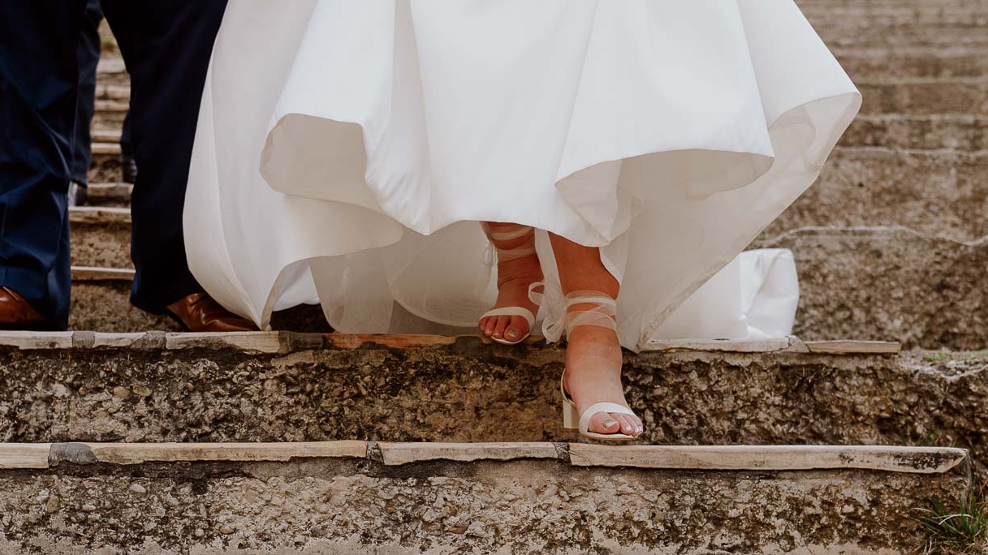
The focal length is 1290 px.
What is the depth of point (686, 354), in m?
2.524
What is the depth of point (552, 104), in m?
2.323
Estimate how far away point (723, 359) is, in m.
2.524
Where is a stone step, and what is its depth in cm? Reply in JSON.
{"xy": [351, 497], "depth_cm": 223.4}
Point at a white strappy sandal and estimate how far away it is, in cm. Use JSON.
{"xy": [568, 406], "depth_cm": 237.6}
